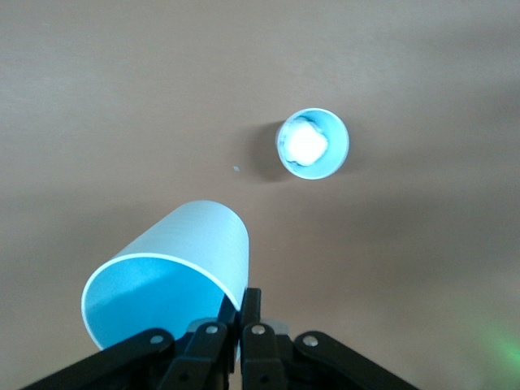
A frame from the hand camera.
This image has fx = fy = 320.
Question: how wide the blue cup at pixel column 313, row 142 is?
Answer: 3.4 inches.

Question: From the camera, how far is the blue cup at pixel column 313, row 142?
Answer: 15.6 inches.

